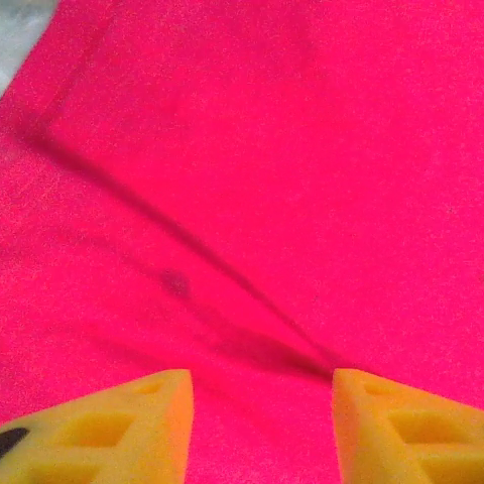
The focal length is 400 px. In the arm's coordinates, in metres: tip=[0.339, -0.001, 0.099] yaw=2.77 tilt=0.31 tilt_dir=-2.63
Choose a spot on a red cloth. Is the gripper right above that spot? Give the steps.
Red cloth: at (254, 196)
Where the gripper would land: (224, 286)
Offset right in the image ≈ 0.014 m
Offset up in the image ≈ 0.039 m
Image right, in the arm's axes = (cos(yaw), sin(yaw)) = (cos(2.77), sin(2.77)) = (-0.932, 0.363)
Image up, in the arm's axes = (-sin(yaw), cos(yaw)) = (-0.363, -0.932)
Move = offset right * image right + offset up * image up = 0.014 * (-0.932, 0.363) + 0.039 * (-0.363, -0.932) = (-0.027, -0.031) m
Goal = tip + move = (0.339, -0.001) + (-0.027, -0.031) = (0.312, -0.032) m
Distance to move = sqrt((-0.027)^2 + (-0.031)^2) = 0.041 m
Lined up (within 0.02 m)? 0.041 >= 0.02, so no
